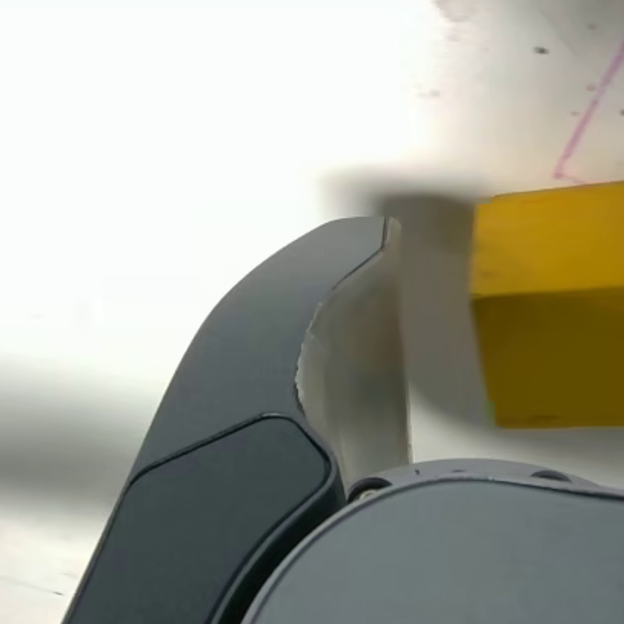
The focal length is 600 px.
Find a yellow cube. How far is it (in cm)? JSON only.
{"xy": [583, 278], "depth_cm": 11.2}
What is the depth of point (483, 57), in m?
0.127
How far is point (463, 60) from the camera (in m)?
0.128
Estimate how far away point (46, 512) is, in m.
0.286
